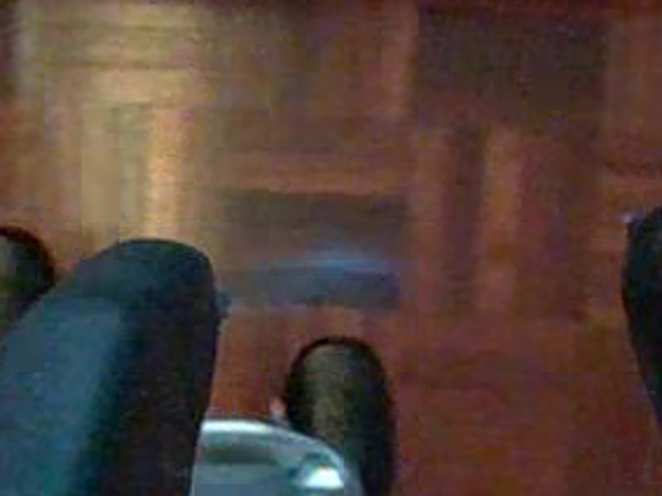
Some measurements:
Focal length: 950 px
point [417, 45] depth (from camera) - 654 millimeters
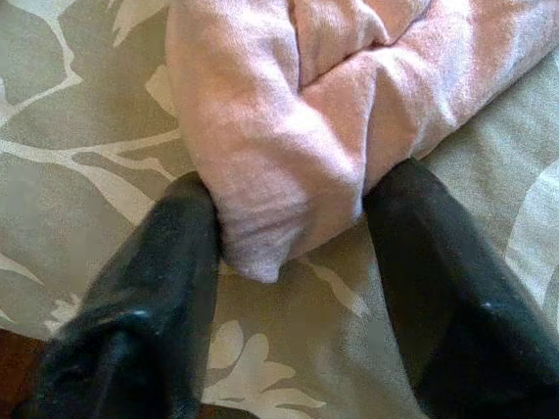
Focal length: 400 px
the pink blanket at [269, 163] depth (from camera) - 78 millimeters
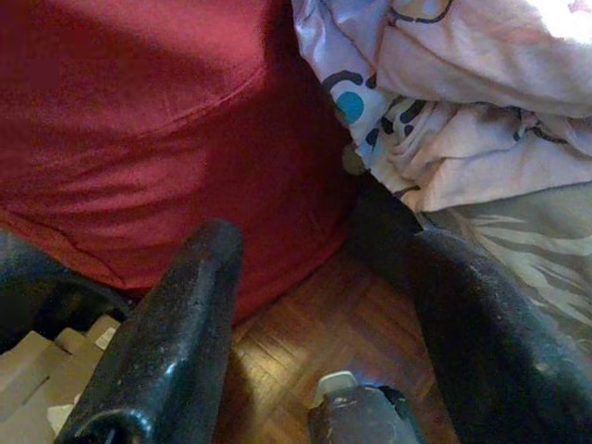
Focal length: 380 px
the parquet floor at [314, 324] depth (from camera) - 673 millimeters
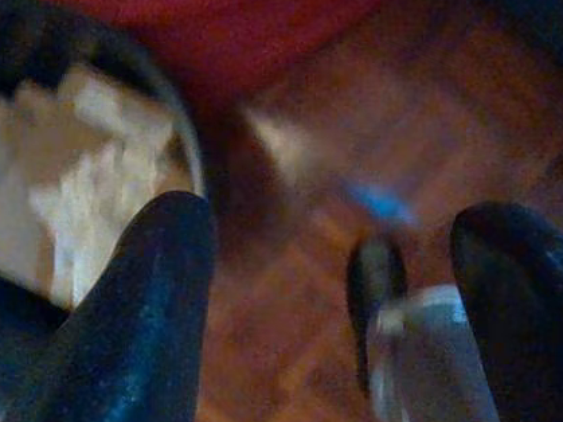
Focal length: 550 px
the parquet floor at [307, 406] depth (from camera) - 677 millimeters
